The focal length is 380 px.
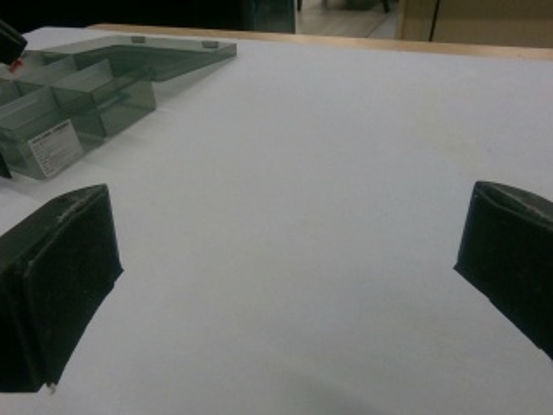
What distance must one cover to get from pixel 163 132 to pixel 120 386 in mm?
211

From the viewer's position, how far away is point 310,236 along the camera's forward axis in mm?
203

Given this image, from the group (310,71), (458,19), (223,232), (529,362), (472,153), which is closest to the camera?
(529,362)

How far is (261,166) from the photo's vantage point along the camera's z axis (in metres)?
0.257

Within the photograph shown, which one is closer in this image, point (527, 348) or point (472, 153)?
point (527, 348)

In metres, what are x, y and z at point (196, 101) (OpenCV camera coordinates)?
(-0.076, -0.100, 0.349)

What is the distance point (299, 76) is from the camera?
1.231 feet

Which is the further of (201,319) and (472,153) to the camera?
(472,153)

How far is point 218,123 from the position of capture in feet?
1.022

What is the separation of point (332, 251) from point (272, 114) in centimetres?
16.1

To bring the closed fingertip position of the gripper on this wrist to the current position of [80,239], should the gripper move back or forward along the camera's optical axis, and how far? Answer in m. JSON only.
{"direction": "back", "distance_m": 0.038}

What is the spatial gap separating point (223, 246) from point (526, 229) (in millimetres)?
149

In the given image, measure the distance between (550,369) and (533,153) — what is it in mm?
154

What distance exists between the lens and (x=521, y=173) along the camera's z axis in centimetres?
22.9

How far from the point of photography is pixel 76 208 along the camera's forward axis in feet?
0.245

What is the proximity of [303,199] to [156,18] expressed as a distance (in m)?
1.188

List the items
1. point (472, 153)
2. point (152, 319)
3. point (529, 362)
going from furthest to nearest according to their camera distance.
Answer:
point (472, 153), point (152, 319), point (529, 362)

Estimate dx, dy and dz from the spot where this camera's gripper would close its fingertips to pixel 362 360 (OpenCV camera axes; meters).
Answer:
(0.029, 0.053, 0.035)

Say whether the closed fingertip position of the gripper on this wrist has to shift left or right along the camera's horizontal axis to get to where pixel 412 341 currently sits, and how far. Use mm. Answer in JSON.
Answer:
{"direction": "right", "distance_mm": 50}

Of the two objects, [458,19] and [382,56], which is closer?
[382,56]

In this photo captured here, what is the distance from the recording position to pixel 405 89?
33.4 centimetres

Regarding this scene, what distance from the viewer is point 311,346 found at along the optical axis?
0.504 feet

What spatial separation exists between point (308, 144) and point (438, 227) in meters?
0.112

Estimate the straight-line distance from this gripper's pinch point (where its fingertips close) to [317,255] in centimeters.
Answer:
8.3

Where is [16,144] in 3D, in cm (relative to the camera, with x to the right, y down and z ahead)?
(-17.0, -4.1, 23.7)

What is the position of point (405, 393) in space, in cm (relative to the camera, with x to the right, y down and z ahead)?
(4.6, 6.7, 13.7)

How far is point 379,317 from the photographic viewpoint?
0.531ft
